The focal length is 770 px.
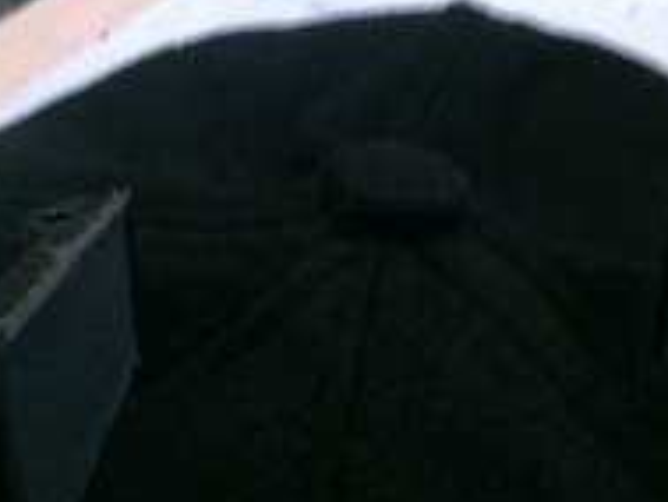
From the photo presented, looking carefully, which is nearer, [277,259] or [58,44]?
[277,259]

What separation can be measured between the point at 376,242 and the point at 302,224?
2.0 centimetres

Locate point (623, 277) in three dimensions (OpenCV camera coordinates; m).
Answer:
(0.066, 0.006, 0.177)

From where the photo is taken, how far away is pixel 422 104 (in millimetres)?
212

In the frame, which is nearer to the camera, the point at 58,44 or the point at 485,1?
the point at 485,1

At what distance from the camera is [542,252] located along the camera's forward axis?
0.603 feet

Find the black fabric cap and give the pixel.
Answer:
(408, 312)

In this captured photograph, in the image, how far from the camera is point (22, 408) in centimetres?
7.3

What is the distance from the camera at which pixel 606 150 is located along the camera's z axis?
19.8 centimetres

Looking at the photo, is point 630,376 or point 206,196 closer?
point 630,376

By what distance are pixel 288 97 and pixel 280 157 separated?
0.021 metres

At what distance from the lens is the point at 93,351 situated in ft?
0.305

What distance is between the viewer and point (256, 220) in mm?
194

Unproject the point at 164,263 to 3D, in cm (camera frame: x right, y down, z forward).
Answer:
(-4.1, 0.3, 18.8)

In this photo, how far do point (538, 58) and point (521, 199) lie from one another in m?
0.047

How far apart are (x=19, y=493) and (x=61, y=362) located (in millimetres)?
15

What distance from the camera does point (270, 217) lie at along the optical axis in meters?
0.194

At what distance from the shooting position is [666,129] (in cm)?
19.7
